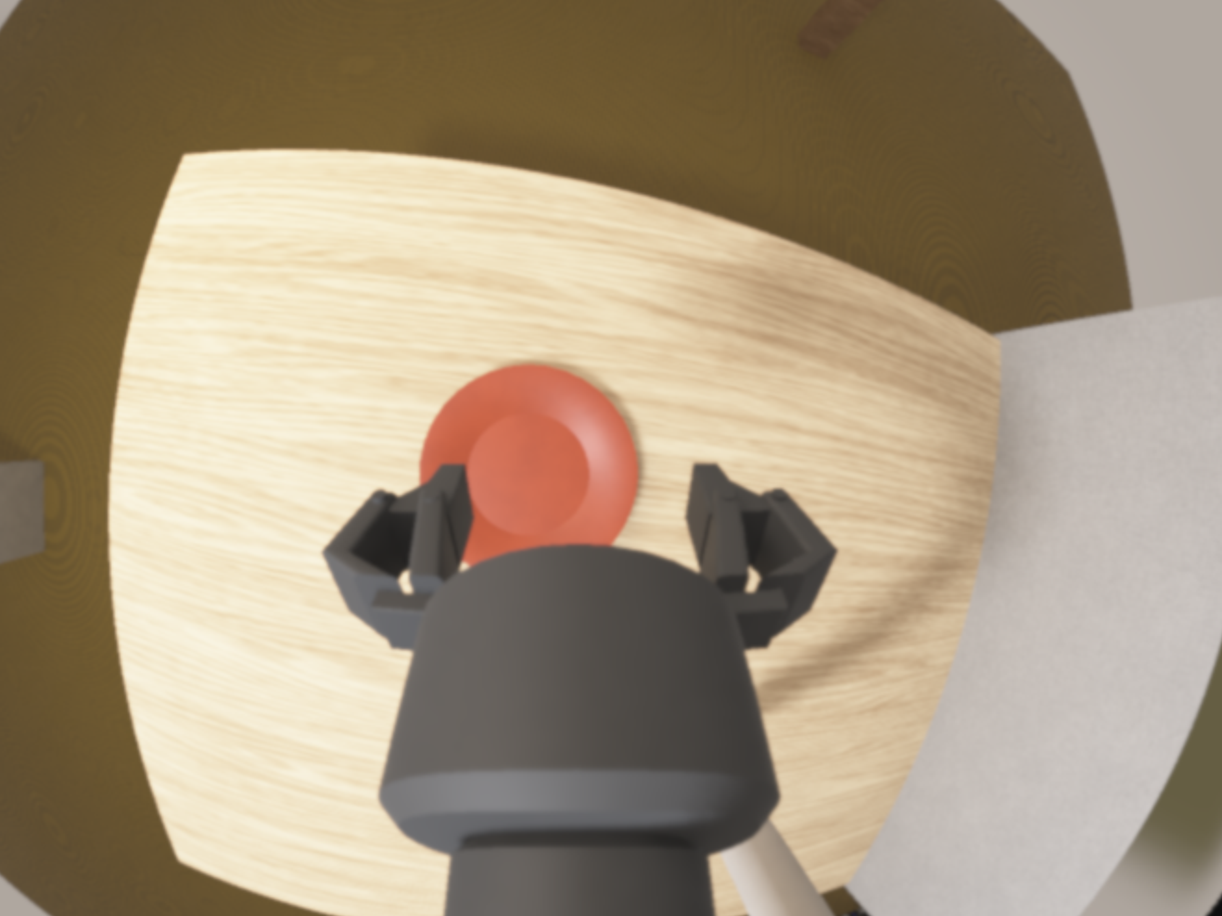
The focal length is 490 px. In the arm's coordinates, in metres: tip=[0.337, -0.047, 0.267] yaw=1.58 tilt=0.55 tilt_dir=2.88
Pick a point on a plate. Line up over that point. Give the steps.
Plate: pixel (536, 458)
Going straight down, the gripper lands at: (530, 454)
Error right in the picture ~ 0.005 m
Error up in the picture ~ -0.003 m
Picture right, in the arm's axes = (cos(yaw), sin(yaw)) = (cos(1.58), sin(1.58)) = (-0.009, 1.000)
Picture up, in the arm's axes = (-sin(yaw), cos(yaw)) = (-1.000, -0.009)
Move = error right * picture right + error up * picture up = 0.005 * (-0.009, 1.000) + (-0.003) * (-1.000, -0.009) = (0.003, 0.005) m
Goal = tip + move = (0.337, -0.047) + (0.003, 0.005) = (0.340, -0.042) m
Length of the move = sqrt(0.003**2 + 0.005**2) = 0.006 m
Lined up before moving (within 0.02 m)? 0.006 < 0.02, so yes
